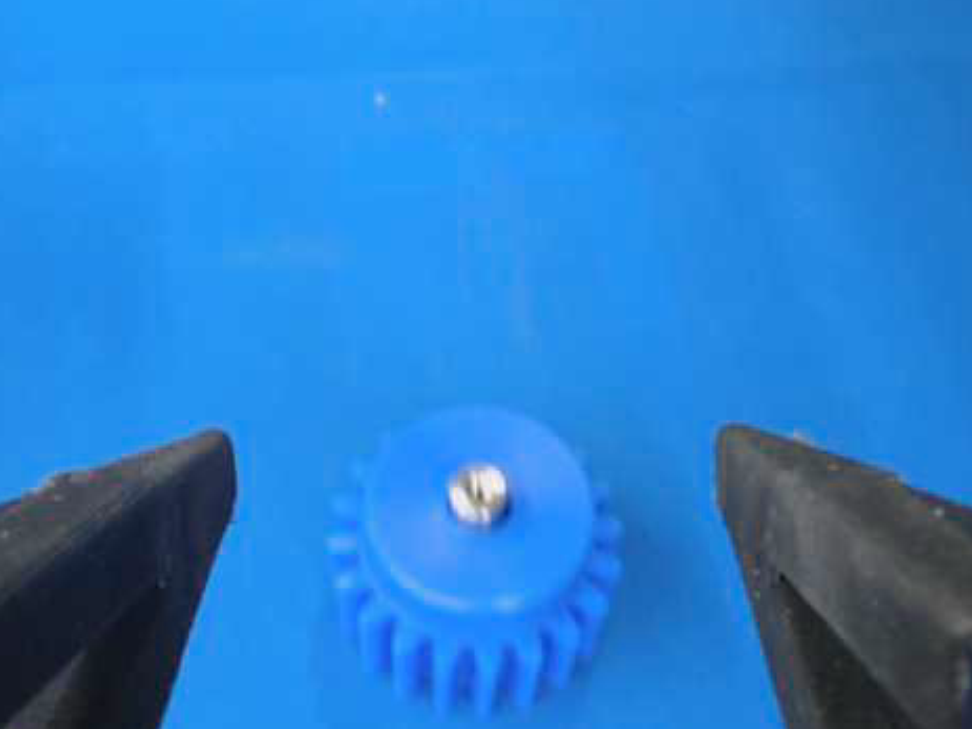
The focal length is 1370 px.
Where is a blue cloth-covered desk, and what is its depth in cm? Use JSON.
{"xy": [492, 135], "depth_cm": 39.1}
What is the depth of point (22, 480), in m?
0.327
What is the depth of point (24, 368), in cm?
34.3
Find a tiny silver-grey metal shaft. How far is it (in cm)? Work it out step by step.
Position in the image: (475, 492)
Opposite edges: (474, 464), (483, 529)
Size in the image = sqrt((483 - 474)**2 + (529 - 464)**2) = 66 px
Real size ~ 1.4 cm
Distance from the camera = focal length * real size / size in the image = 1370 * 1.4 / 66 = 29.1 cm
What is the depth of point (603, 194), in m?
0.382
